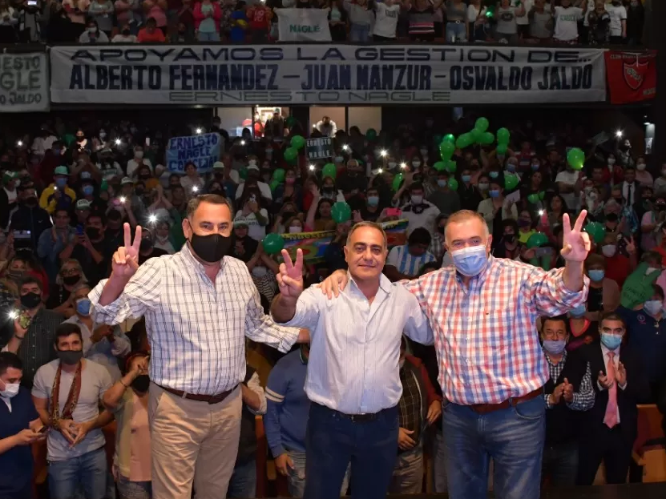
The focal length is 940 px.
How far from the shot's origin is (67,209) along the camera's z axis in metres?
10.1

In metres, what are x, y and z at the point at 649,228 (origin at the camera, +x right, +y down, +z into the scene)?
(3.15, -0.21, 9.42)

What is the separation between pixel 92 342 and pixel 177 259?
2549mm

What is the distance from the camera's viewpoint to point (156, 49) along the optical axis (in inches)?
510

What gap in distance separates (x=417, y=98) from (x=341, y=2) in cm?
202

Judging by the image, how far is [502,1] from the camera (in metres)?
14.2

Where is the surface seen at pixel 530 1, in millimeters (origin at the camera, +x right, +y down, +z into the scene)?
(3001, -3783, 14287)

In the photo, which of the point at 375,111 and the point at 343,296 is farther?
the point at 375,111

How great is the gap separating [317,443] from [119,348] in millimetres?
2489

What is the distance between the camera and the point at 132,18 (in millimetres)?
13770

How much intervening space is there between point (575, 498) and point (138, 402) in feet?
8.00

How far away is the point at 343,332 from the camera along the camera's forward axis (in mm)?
3888

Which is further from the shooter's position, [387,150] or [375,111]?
[375,111]

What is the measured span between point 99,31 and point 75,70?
77cm

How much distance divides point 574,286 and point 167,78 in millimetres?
10293

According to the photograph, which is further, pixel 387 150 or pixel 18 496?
pixel 387 150

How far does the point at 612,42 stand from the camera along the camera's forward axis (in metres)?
14.0

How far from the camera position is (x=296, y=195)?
1085 centimetres

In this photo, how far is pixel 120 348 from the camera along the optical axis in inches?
238

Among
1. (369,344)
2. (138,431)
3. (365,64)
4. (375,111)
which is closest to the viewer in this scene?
(369,344)

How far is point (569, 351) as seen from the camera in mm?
5504

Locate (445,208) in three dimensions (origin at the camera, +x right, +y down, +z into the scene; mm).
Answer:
(1229, -449, 10332)

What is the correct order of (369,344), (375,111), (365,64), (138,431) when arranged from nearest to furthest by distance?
(369,344) < (138,431) < (365,64) < (375,111)
